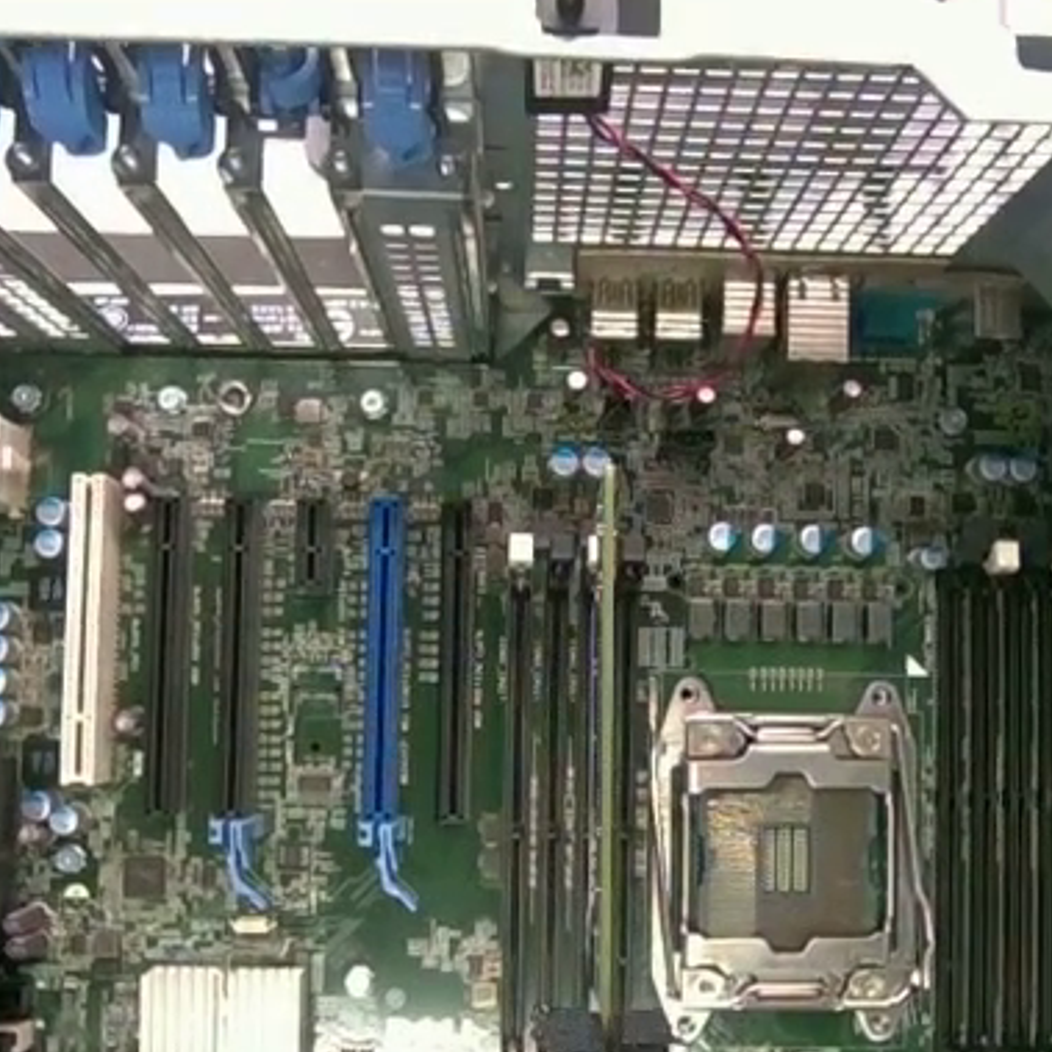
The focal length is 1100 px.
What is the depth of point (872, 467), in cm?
32.1
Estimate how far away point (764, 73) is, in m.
0.202
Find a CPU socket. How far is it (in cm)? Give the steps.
Pixel: (789, 903)
Edges: (792, 714), (792, 1008)
Apparent size = 1008 - 714 = 294 px
Physical size ≈ 8.3 cm
Distance = focal length · physical size / apparent size = 1100 · 8.3 / 294 = 31.1 cm
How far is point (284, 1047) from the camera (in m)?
0.300
